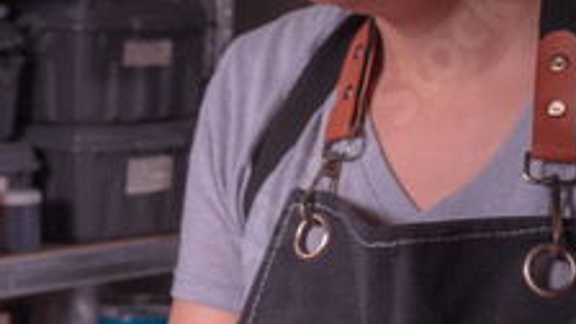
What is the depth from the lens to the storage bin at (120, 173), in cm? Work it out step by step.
Opposite edges: (26, 136), (192, 136)
Physical span across the view ≈ 29.0 cm
Apparent span = 192 - 26 = 166 px
Focal length ≈ 1420 px
Depth = focal length × physical span / apparent span = 1420 × 29.0 / 166 = 248.1 cm
